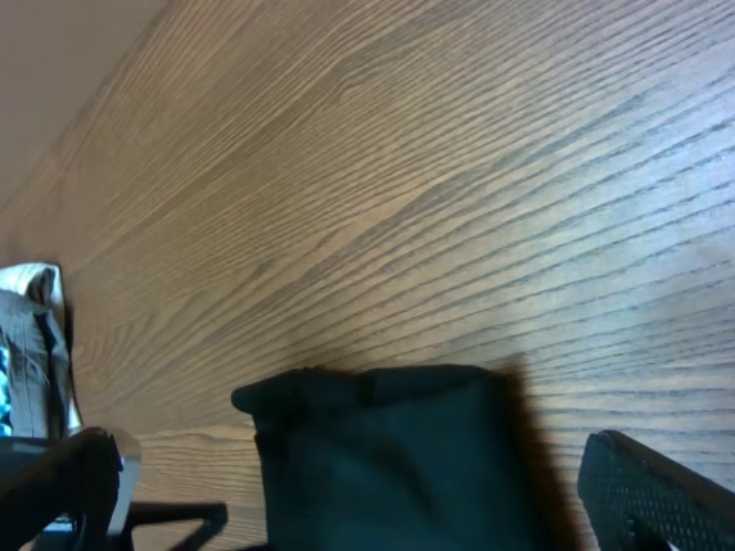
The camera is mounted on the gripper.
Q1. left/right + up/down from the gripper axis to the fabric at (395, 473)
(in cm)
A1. 2.5 right, 14.9 down

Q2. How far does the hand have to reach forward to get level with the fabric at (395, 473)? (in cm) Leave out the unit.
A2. 13.7

